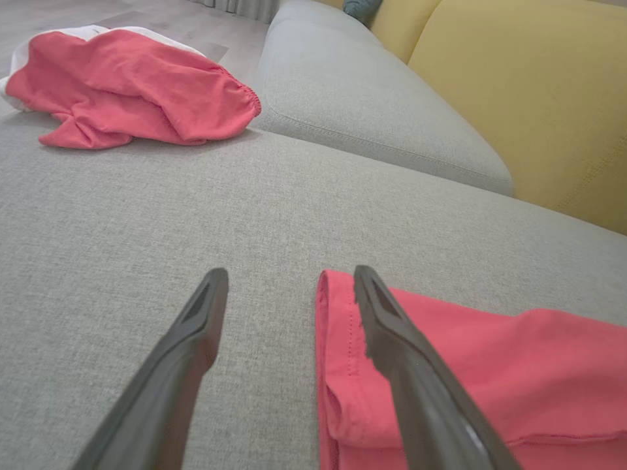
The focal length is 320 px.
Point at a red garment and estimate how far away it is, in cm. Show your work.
Location: (122, 85)
Edges: (6, 92), (243, 84)
Size in the image = sqrt((243 - 6)^2 + (92 - 84)^2) = 237 px
Real size ≈ 22.0 cm
Distance from the camera = focal length * real size / size in the image = 320 * 22.0 / 237 = 29.7 cm
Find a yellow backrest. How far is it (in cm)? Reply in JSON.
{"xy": [572, 76], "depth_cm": 60.7}
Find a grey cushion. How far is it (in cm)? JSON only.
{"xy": [46, 247], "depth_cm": 18.2}
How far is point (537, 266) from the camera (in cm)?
29.1
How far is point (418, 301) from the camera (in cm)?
20.5
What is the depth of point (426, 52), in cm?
124.3
